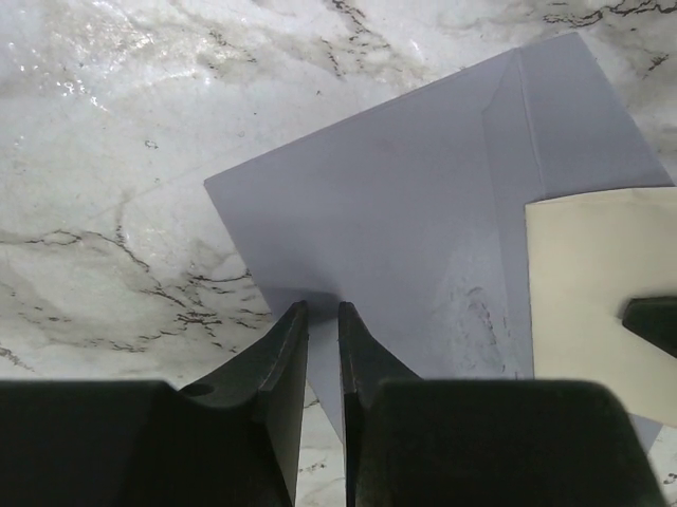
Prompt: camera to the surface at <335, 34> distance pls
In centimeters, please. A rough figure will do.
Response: 12 cm.

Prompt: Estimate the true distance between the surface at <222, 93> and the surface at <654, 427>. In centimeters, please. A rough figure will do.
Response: 26 cm.

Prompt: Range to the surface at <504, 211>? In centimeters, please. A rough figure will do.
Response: 15 cm.

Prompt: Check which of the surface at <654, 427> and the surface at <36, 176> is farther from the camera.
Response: The surface at <654, 427>.

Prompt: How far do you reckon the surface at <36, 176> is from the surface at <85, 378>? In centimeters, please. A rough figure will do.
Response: 7 cm.

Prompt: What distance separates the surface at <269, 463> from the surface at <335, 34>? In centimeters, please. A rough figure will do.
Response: 12 cm.

